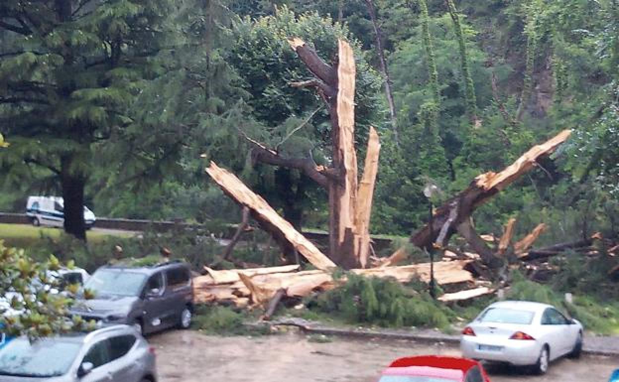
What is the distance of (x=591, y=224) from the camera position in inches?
1069

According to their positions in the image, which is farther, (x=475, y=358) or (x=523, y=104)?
(x=523, y=104)

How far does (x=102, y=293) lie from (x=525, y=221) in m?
14.3

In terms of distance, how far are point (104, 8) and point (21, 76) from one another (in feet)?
12.5

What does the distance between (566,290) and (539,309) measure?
7.63m

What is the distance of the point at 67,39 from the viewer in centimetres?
3112

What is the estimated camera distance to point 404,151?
134ft

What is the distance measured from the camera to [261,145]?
28.0 m

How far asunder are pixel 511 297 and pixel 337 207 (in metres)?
5.92

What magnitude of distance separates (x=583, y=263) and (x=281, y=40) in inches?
608

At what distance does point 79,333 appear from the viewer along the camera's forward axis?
12.4m

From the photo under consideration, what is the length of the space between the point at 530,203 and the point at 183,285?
53.5ft

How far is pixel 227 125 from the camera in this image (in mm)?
27969

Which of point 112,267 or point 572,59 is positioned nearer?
point 112,267

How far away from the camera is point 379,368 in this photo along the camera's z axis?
18.0 m

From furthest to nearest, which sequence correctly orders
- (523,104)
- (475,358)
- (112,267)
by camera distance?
(523,104) > (112,267) > (475,358)

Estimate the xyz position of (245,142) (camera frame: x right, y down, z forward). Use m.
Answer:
(-2.07, -1.59, 28.30)

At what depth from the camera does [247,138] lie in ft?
88.4

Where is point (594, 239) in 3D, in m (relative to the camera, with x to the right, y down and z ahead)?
(8.64, 1.46, 26.39)

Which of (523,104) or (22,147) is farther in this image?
(523,104)

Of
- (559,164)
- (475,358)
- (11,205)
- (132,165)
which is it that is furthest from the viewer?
(11,205)

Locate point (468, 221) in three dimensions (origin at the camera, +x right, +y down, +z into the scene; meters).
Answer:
(4.69, 0.90, 25.73)

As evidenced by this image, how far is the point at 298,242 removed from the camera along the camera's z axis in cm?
2552
